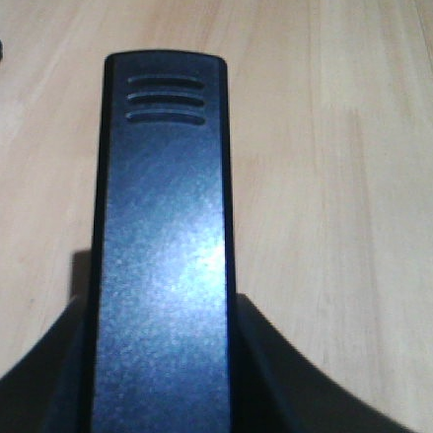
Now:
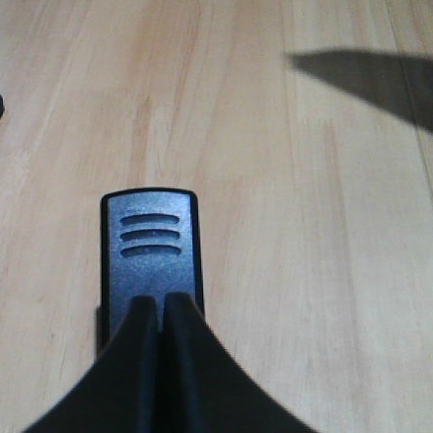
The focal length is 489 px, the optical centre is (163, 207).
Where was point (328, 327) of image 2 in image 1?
[348, 322]
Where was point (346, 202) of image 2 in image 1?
[371, 192]
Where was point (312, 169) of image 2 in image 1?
[335, 154]
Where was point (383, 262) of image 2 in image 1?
[410, 259]
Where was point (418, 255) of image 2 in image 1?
out of view
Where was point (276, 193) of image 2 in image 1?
[295, 175]
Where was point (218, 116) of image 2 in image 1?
[236, 91]
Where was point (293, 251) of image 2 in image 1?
[311, 236]
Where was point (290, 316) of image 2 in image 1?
[305, 305]
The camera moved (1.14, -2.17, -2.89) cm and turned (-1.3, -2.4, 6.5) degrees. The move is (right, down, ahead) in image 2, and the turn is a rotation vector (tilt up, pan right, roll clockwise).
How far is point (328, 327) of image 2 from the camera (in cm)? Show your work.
Same point in image 1: (348, 322)
Lens distortion: small
Without the rotation = (348, 322) rotated by (1.3, 2.4, -6.5) degrees = (382, 289)
Disparity in x = 382 - 328 = 54 px
Pixels from centre = 382 - 163 = 219 px
Depth = (focal length * move right - pixels from centre * move ahead) / disparity = (489 * 1.14 - 219 * (-2.89)) / 54 = (557.46 - (-632.91)) / 54 = 1190.37 / 54 = 22.0 cm
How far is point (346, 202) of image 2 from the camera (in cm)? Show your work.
Same point in image 1: (371, 192)
Lens distortion: small
Without the rotation = (371, 192) rotated by (1.3, 2.4, -6.5) degrees = (392, 155)
Disparity in y = 155 - 202 = -47 px
Pixels from centre = 155 - 207 = -52 px
Depth = (focal length * move down - pixels from centre * move ahead) / disparity = (489 * (-2.17) - (-52) * (-2.89)) / (-47) = (-1061.13 - 150.28) / (-47) = -1211.41 / (-47) = 25.8 cm
